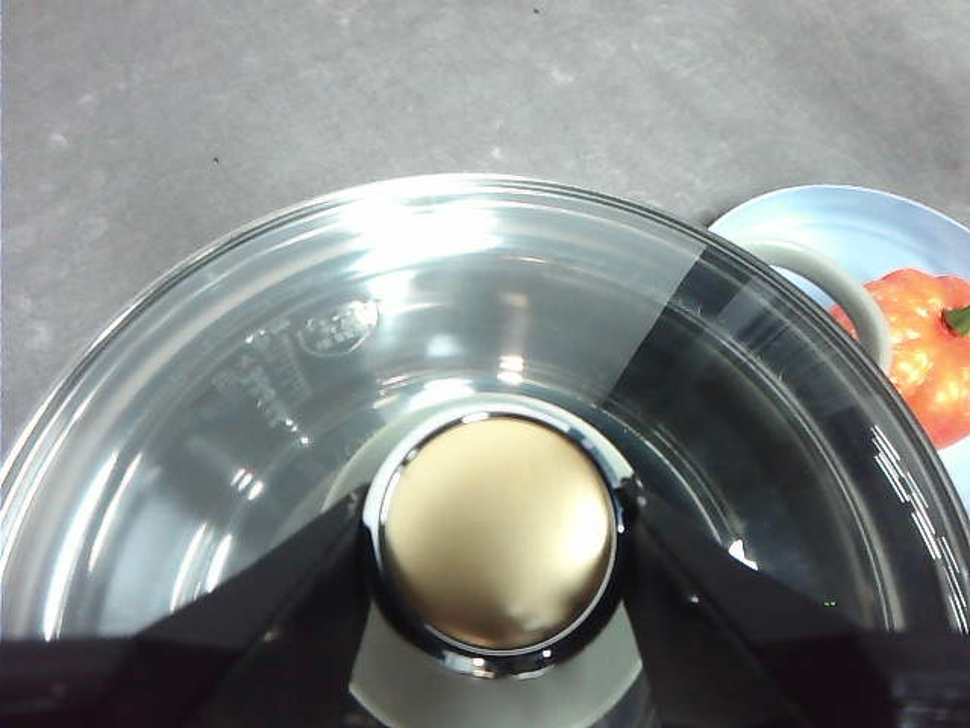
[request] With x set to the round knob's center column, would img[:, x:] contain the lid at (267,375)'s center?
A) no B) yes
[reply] A) no
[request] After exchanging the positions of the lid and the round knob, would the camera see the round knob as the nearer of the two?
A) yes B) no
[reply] B) no
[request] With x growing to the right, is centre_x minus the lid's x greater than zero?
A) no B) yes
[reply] B) yes
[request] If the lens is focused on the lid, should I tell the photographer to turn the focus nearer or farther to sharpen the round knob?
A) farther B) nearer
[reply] B) nearer
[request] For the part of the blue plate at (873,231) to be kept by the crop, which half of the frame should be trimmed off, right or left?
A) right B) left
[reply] B) left
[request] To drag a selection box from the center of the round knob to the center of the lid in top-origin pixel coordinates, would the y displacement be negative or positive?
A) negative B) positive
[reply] A) negative
